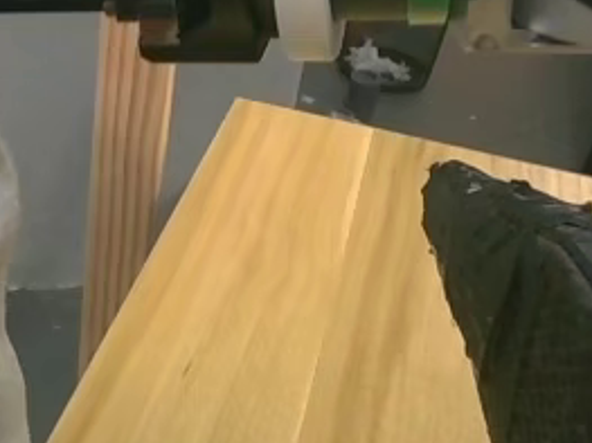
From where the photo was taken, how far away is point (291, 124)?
0.601 meters

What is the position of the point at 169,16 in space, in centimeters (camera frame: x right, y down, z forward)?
(-2.4, -3.9, 16.5)

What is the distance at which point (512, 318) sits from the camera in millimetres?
89

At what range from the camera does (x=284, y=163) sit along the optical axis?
56.4 cm

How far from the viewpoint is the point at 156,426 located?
38.3 cm

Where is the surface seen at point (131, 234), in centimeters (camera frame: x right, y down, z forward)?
(-10.6, 0.9, 55.9)

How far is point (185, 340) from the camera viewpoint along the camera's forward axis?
1.395 feet

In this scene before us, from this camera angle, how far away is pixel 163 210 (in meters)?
0.573

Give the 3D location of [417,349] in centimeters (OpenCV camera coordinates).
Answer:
(5.6, 6.1, 44.8)

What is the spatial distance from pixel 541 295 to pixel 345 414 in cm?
33.4

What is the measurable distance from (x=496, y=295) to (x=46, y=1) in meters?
0.118

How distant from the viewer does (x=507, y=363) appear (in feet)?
0.296

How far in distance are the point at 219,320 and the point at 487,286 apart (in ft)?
1.160

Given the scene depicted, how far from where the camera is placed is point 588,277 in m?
0.078

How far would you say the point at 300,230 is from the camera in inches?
20.09
